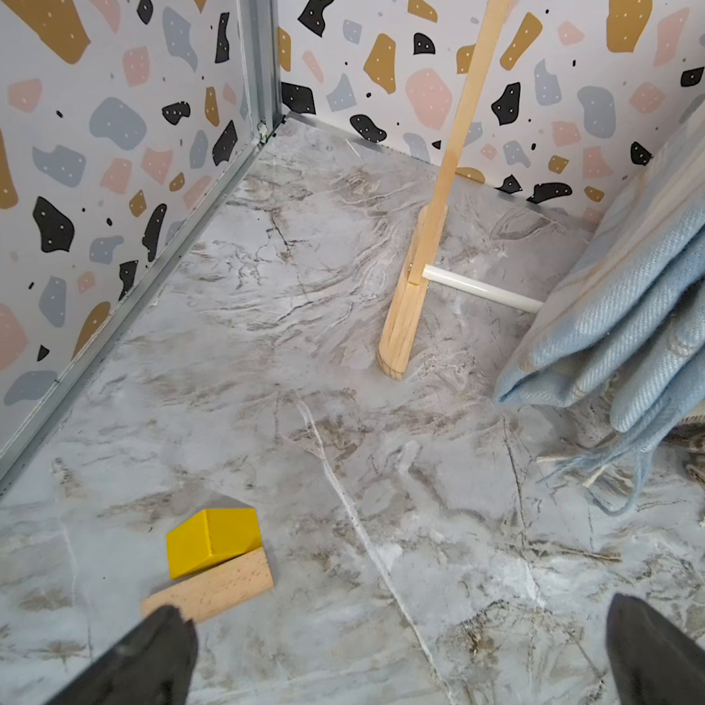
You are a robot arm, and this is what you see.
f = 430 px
- Along the viewing direction, how far away is the yellow-and-wood block @ (215,535), in meters? Number only.
= 0.271
- Determine the physical width of the yellow-and-wood block @ (215,535). [meters] Number only.
= 0.032
